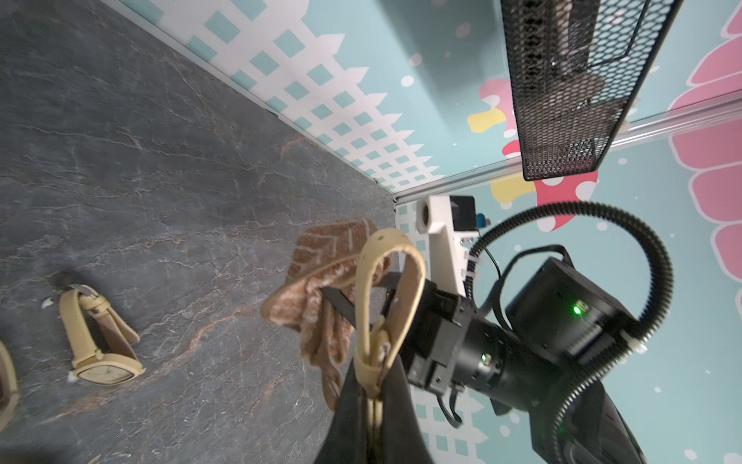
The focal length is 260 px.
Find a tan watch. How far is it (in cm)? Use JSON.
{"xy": [101, 368], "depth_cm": 19.2}
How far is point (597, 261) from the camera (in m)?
0.577
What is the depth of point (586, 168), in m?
0.339
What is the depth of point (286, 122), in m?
0.478
